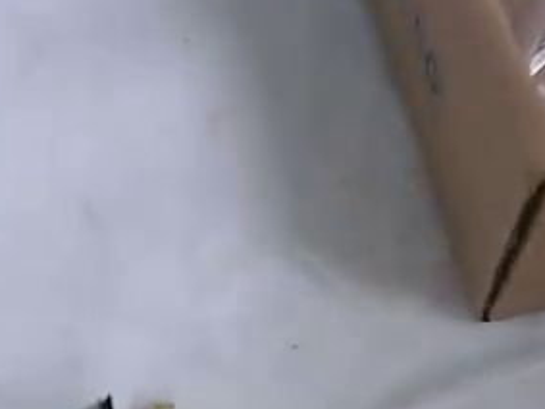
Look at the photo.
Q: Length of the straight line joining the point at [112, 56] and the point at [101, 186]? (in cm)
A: about 3.8 cm
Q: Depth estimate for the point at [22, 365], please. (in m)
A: about 0.165 m
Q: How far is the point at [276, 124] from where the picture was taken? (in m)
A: about 0.193 m
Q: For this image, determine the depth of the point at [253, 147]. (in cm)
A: about 19.0 cm
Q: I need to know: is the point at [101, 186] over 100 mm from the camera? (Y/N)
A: Y
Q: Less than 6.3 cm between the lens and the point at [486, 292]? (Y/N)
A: N
